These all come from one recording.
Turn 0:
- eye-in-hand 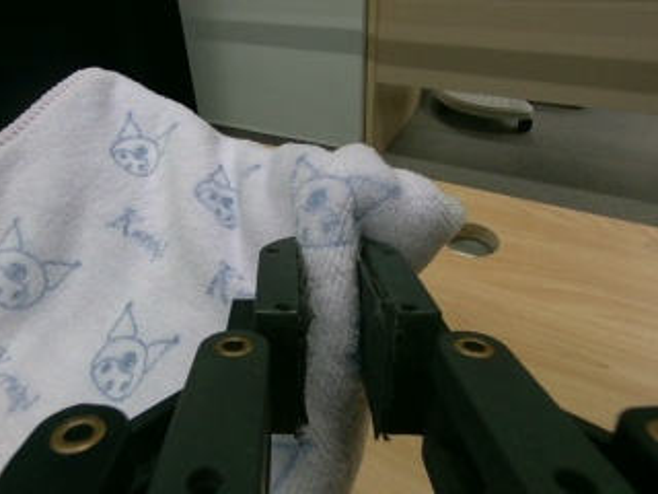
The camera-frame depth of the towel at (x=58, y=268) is 0.13 m.
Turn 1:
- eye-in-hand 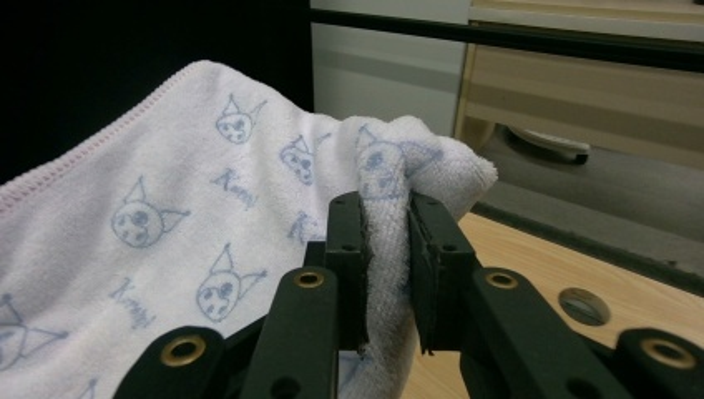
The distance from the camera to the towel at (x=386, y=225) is 0.09 m.
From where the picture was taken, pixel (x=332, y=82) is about 1.62 m away.
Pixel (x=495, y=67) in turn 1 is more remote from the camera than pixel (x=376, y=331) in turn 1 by 1.17 m.
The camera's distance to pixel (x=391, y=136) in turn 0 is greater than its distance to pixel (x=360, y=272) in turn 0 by 1.66 m.
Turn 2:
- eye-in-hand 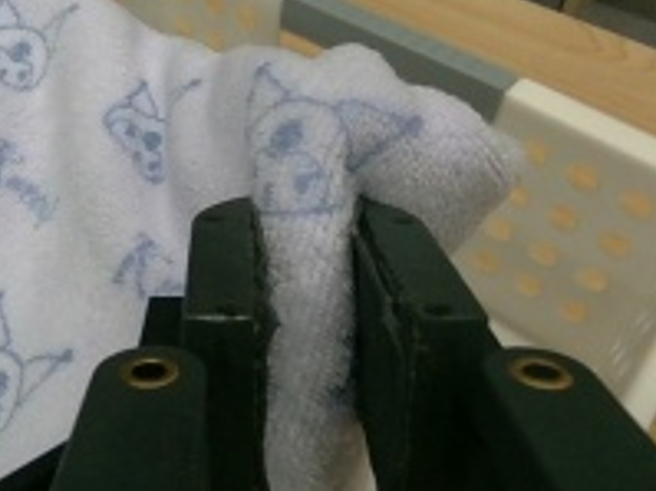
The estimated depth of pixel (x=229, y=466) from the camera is 0.08 m.
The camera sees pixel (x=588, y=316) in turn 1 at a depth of 0.37 m.
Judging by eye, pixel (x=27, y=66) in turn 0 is 1.09 m from the camera.
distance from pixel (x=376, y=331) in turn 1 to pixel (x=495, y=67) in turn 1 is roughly 1.37 m
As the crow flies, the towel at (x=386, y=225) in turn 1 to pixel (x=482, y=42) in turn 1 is 1.14 m.
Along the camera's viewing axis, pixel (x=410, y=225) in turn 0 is 0.11 m out.
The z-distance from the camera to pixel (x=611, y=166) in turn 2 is 0.19 m.
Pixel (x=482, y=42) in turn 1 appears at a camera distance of 1.06 m.
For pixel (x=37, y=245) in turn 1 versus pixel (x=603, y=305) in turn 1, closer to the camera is pixel (x=37, y=245) in turn 1.
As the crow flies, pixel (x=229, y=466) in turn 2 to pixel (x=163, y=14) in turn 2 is 0.22 m.
